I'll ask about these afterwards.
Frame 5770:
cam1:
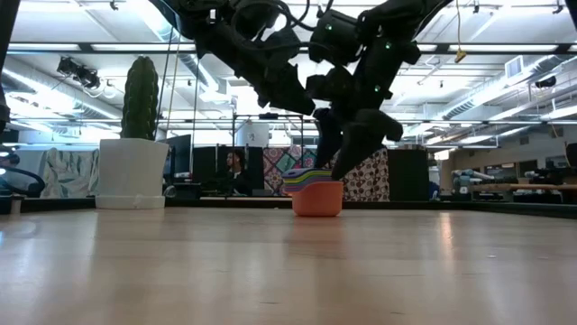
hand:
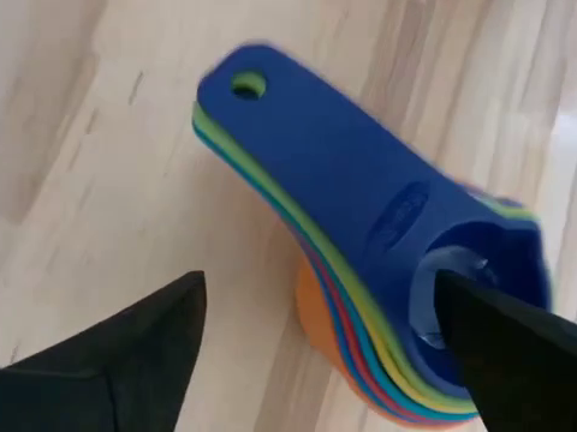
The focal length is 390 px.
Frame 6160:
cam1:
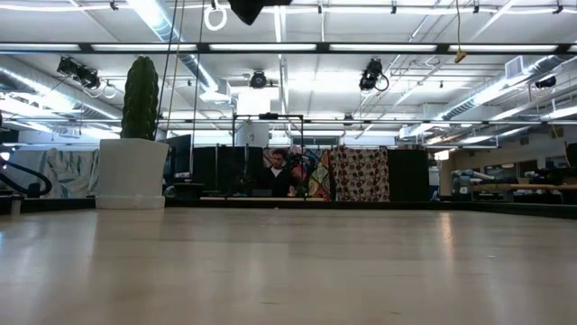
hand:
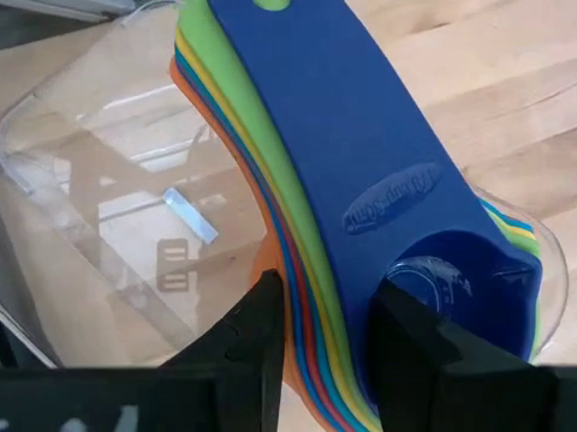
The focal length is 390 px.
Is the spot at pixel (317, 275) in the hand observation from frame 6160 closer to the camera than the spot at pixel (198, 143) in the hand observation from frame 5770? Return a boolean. True
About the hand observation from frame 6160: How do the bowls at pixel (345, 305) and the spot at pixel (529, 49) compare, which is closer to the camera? The bowls at pixel (345, 305)
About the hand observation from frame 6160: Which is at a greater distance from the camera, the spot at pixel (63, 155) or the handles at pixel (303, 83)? The spot at pixel (63, 155)
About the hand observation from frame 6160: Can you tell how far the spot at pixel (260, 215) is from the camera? Approximately 9.3 inches
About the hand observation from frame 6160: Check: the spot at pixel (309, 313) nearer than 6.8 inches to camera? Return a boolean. True
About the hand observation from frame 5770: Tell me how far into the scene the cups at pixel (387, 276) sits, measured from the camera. Approximately 4.2 inches
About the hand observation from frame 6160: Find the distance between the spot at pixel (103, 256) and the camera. Approximately 8.8 inches
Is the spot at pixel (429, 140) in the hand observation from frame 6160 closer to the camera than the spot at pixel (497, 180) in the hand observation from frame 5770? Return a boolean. True
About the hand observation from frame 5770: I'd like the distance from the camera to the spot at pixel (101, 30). Approximately 6.0 inches
